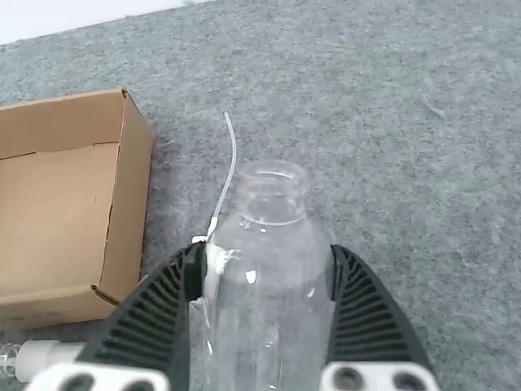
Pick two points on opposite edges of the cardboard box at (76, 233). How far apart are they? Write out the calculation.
Actual size ≈ 16.1 cm
Opposite edges: (76, 95), (76, 321)
Size in pixels = 321 - 95 = 226 px
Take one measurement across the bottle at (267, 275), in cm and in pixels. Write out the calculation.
Actual size ≈ 4.4 cm
Opposite edges: (206, 275), (331, 275)
Size in pixels = 331 - 206 = 125 px
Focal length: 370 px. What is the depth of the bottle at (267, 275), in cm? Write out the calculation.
Distance from the camera = focal length * actual size / size in pixels = 370 * 4.4 / 125 = 13.0 cm
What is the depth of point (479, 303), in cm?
21.4
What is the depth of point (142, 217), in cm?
26.4
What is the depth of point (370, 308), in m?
0.098
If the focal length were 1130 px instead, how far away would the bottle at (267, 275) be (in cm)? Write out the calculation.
Distance from the camera = focal length * actual size / size in pixels = 1130 * 4.4 / 125 = 39.8 cm
